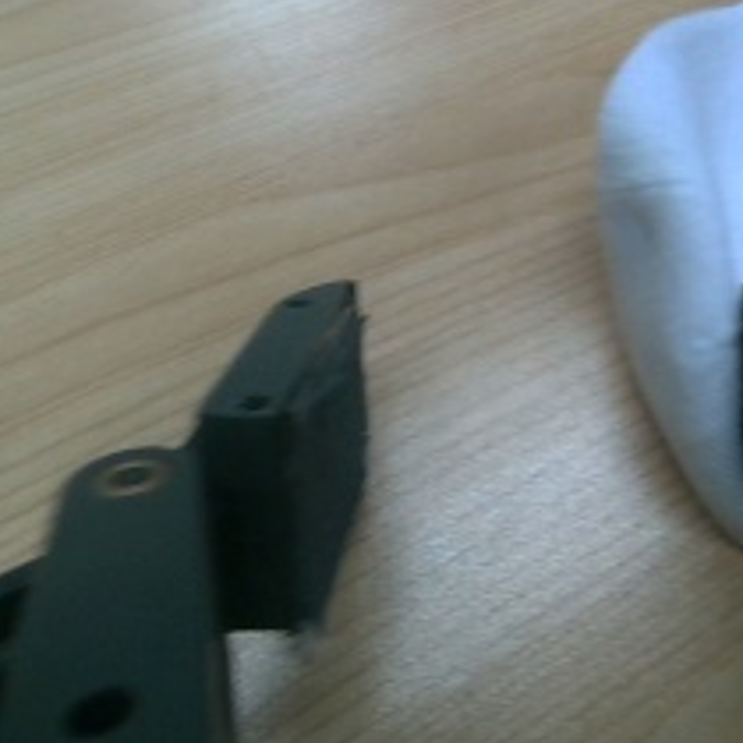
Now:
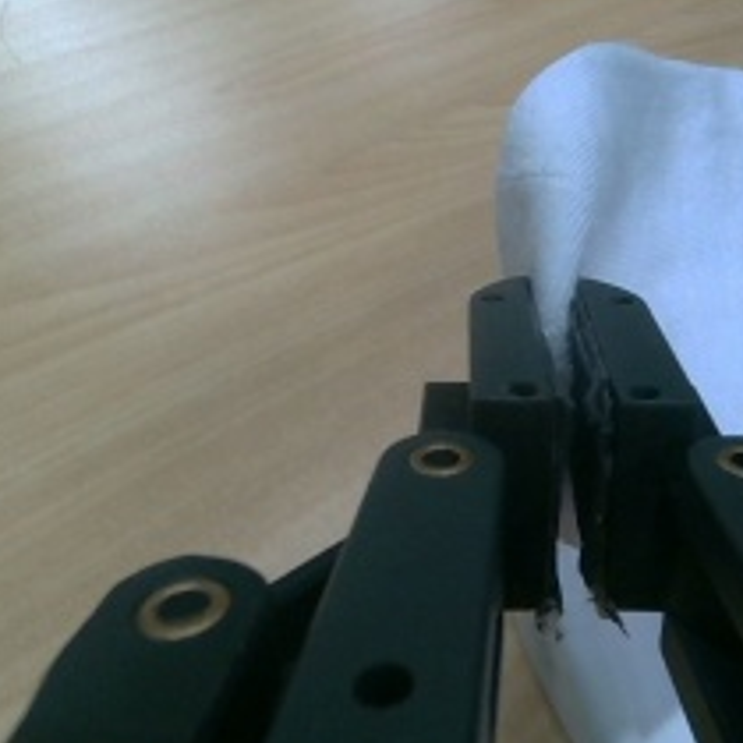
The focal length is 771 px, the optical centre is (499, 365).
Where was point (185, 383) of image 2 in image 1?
[507, 372]
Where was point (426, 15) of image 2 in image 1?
out of view
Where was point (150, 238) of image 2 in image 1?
[434, 111]
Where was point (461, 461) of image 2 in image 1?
on the gripper
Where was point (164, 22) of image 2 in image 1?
out of view
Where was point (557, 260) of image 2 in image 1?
moved
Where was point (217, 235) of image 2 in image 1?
[537, 113]
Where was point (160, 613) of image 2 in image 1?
on the gripper
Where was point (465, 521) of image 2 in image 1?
on the gripper
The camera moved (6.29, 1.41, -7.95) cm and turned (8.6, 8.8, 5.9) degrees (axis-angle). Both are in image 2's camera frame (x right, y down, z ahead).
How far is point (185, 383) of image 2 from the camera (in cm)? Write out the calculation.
In image 1: (507, 372)
Lens distortion: small
With the camera's turn undone = (507, 372) rotated by (-8.6, -8.8, -5.9) degrees = (394, 495)
Disparity in x = 394 - 185 = 209 px
Pixels from centre = 394 - 499 = -105 px
Depth = (focal length * move right - pixels from centre * move ahead) / disparity = (771 * 6.29 - (-105) * (-7.95)) / 209 = (4849.59 - 834.75) / 209 = 4014.84 / 209 = 19.2 cm
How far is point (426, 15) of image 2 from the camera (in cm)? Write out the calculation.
In image 1: out of view, so can't triangulate
Depth ≈ 30.0 cm
